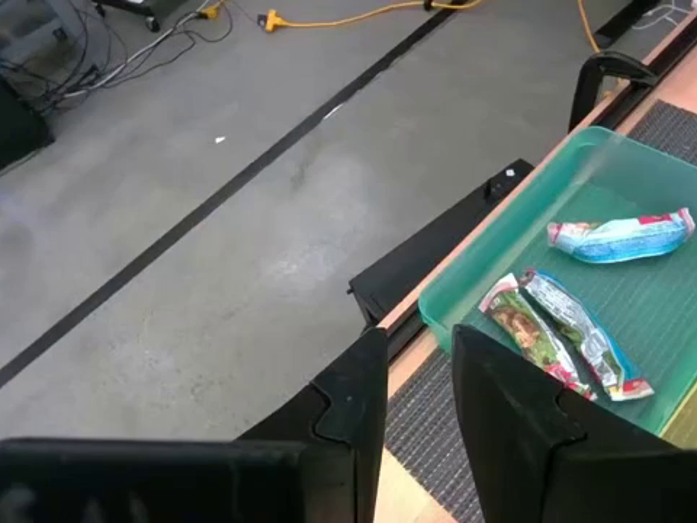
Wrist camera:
The distance between the lens and the surface at [641, 45] is 1.69m.
The surface at [439, 47] is at a depth of 1.92m.
Checking the surface at [369, 54] against the surface at [13, 314], the farther from the camera turns out to be the surface at [369, 54].
As far as I can tell, the surface at [655, 244] is 0.40m from the camera.
